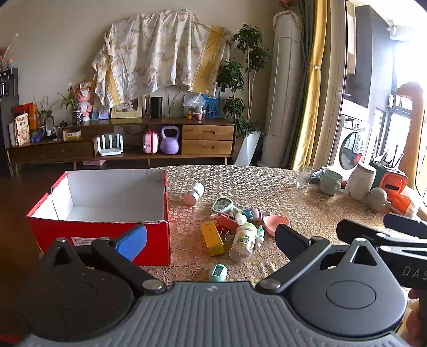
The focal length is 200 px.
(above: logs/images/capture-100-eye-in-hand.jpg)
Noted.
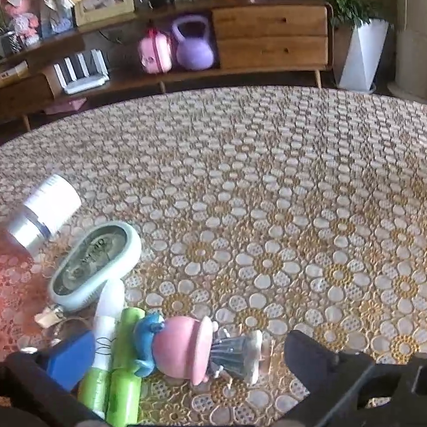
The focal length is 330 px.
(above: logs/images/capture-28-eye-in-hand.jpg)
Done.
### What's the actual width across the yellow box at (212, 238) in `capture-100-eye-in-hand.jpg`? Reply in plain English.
Looks like 0.032 meters.

